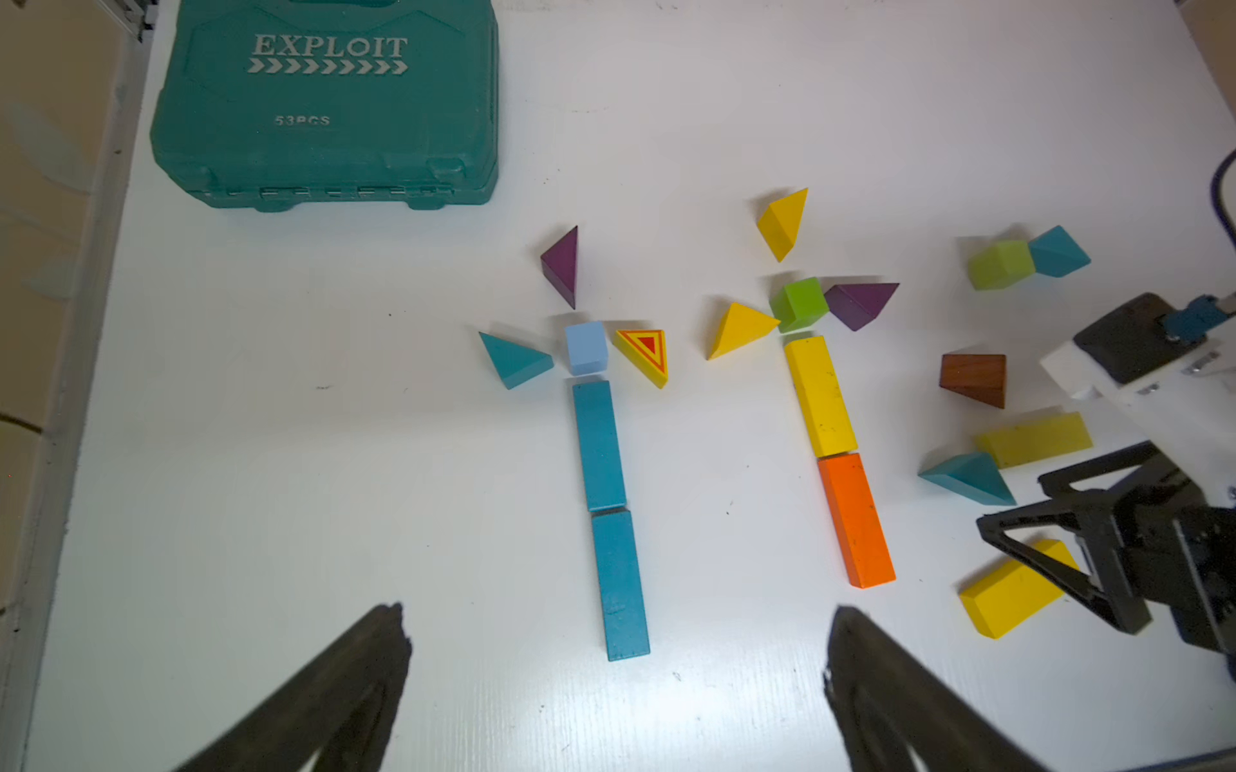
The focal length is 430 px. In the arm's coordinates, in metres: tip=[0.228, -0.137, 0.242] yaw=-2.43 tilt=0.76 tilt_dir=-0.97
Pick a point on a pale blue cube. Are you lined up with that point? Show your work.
Pale blue cube: at (587, 349)
Where the gripper would land if lowered straight down: (586, 554)
Offset right in the picture ≈ -0.002 m
Offset up in the picture ≈ 0.138 m
Picture right, in the arm's axes = (cos(yaw), sin(yaw)) = (cos(-2.43), sin(-2.43)) = (-0.757, -0.653)
Picture up, in the arm's axes = (-sin(yaw), cos(yaw)) = (0.653, -0.757)
Move = offset right · picture right + offset up · picture up = -0.002 · (-0.757, -0.653) + 0.138 · (0.653, -0.757) = (0.092, -0.103) m
New position = tip + move = (0.228, -0.137) + (0.092, -0.103) = (0.320, -0.240) m
Length of the move = √(0.092² + (-0.103)²) = 0.138 m
Lined up (within 0.02 m)? 0.138 ≥ 0.02, so no
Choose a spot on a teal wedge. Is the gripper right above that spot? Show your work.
Teal wedge: at (516, 361)
Where the gripper would land if lowered straight down: (586, 554)
Offset right in the picture ≈ -0.054 m
Offset up in the picture ≈ 0.127 m
Picture right, in the arm's axes = (cos(yaw), sin(yaw)) = (cos(-2.43), sin(-2.43)) = (-0.757, -0.653)
Picture up, in the arm's axes = (-sin(yaw), cos(yaw)) = (0.653, -0.757)
Move = offset right · picture right + offset up · picture up = -0.054 · (-0.757, -0.653) + 0.127 · (0.653, -0.757) = (0.124, -0.061) m
New position = tip + move = (0.228, -0.137) + (0.124, -0.061) = (0.352, -0.198) m
Length of the move = √(0.124² + (-0.061)²) = 0.138 m
Lined up (within 0.02 m)? 0.138 ≥ 0.02, so no
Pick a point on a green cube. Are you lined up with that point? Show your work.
Green cube: at (799, 303)
Where the gripper would land if lowered straight down: (586, 554)
Offset right in the picture ≈ 0.167 m
Offset up in the picture ≈ 0.177 m
Picture right, in the arm's axes = (cos(yaw), sin(yaw)) = (cos(-2.43), sin(-2.43)) = (-0.757, -0.653)
Picture up, in the arm's axes = (-sin(yaw), cos(yaw)) = (0.653, -0.757)
Move = offset right · picture right + offset up · picture up = 0.167 · (-0.757, -0.653) + 0.177 · (0.653, -0.757) = (-0.011, -0.243) m
New position = tip + move = (0.228, -0.137) + (-0.011, -0.243) = (0.217, -0.380) m
Length of the move = √((-0.011)² + (-0.243)²) = 0.243 m
Lined up (within 0.02 m)? 0.243 ≥ 0.02, so no
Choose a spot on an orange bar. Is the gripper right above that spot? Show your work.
Orange bar: at (857, 522)
Where the gripper would land if lowered straight down: (586, 554)
Offset right in the picture ≈ 0.202 m
Offset up in the picture ≈ 0.020 m
Picture right, in the arm's axes = (cos(yaw), sin(yaw)) = (cos(-2.43), sin(-2.43)) = (-0.757, -0.653)
Picture up, in the arm's axes = (-sin(yaw), cos(yaw)) = (0.653, -0.757)
Move = offset right · picture right + offset up · picture up = 0.202 · (-0.757, -0.653) + 0.020 · (0.653, -0.757) = (-0.140, -0.147) m
New position = tip + move = (0.228, -0.137) + (-0.140, -0.147) = (0.088, -0.284) m
Length of the move = √((-0.140)² + (-0.147)²) = 0.203 m
Lined up (within 0.02 m)? 0.203 ≥ 0.02, so no
